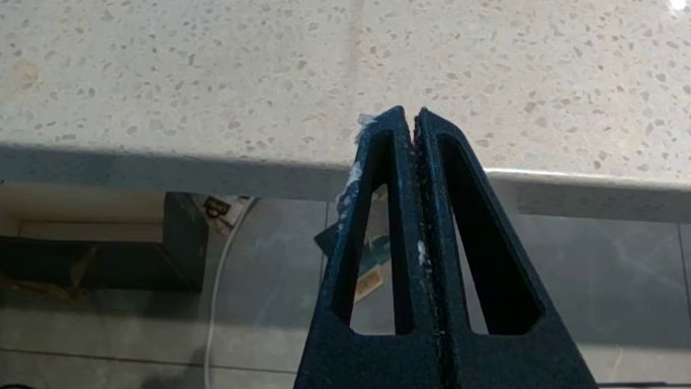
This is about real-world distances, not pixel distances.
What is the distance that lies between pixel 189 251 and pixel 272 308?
0.168 m

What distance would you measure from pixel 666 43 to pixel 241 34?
173 millimetres

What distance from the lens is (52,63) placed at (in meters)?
0.270

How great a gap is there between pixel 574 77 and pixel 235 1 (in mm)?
142

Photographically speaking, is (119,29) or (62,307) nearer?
(119,29)

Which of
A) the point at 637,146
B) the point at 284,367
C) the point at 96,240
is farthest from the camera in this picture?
the point at 284,367

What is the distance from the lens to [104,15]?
276 mm

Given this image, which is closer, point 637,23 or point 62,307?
point 637,23

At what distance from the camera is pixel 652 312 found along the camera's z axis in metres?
1.053

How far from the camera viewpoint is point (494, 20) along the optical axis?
0.269 m

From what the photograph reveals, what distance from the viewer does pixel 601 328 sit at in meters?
1.046

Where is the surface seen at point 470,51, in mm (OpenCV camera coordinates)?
(51, -58, 265)

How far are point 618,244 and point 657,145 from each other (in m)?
0.909

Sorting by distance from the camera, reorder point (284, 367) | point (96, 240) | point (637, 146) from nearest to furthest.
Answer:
point (637, 146) < point (96, 240) < point (284, 367)

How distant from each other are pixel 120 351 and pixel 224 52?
847 millimetres

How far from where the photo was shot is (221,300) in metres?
1.043

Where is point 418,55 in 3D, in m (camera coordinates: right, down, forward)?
(0.030, -0.056, 0.265)

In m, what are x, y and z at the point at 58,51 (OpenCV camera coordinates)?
(-0.118, -0.059, 0.272)

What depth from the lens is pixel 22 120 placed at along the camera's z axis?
26.3 cm

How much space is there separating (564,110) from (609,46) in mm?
37

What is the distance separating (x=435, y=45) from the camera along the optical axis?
0.266m

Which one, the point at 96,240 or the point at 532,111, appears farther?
the point at 96,240

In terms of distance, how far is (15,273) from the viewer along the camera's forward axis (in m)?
0.885
